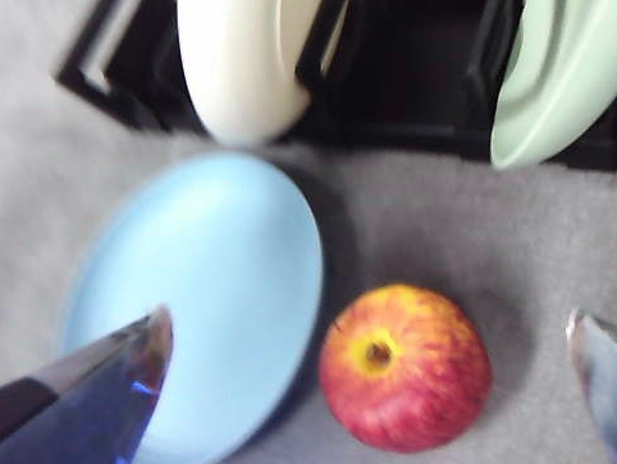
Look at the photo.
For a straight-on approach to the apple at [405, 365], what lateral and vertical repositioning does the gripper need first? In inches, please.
Right: 0.5 inches, down: 2.7 inches
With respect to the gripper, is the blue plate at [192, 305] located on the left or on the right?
Left
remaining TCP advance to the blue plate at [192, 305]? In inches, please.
8.4 inches
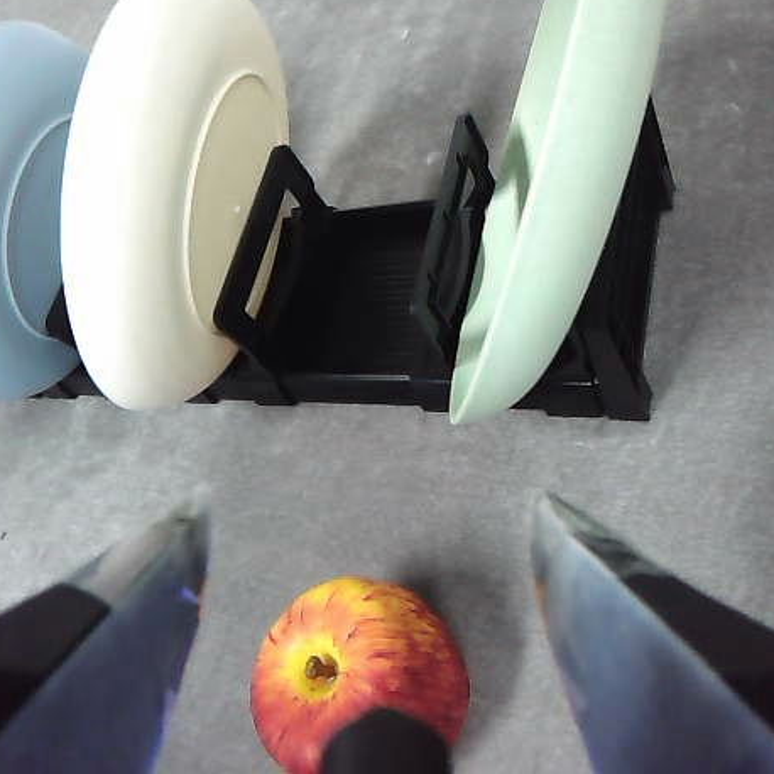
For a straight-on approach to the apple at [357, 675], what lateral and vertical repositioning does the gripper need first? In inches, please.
Left: 0.2 inches, down: 4.3 inches
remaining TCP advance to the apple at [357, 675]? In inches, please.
3.1 inches
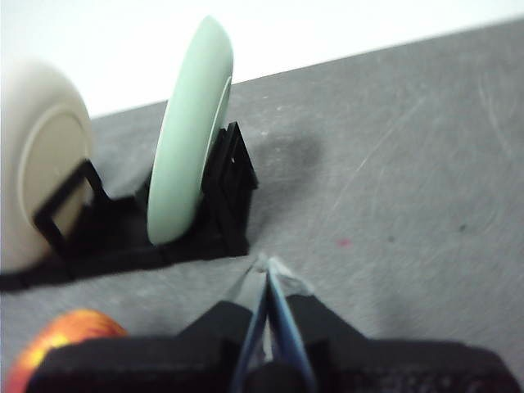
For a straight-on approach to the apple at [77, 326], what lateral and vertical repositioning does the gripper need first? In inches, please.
Left: 4.4 inches, down: 3.1 inches
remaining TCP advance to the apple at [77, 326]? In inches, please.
2.4 inches
